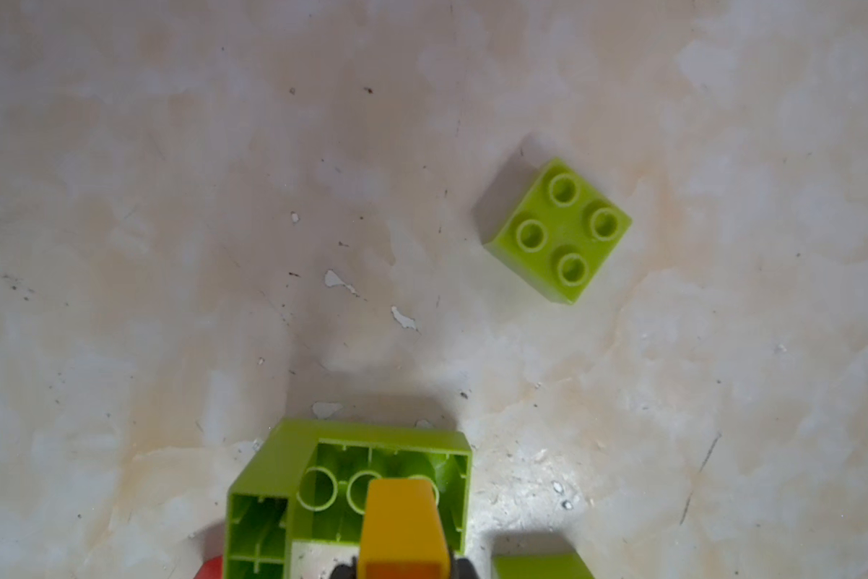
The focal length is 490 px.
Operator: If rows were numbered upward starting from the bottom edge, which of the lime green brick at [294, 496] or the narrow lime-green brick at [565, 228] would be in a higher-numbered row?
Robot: the narrow lime-green brick
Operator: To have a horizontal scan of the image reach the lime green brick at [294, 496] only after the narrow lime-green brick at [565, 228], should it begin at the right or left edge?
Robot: right
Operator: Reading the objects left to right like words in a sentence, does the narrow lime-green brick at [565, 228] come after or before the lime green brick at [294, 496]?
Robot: after
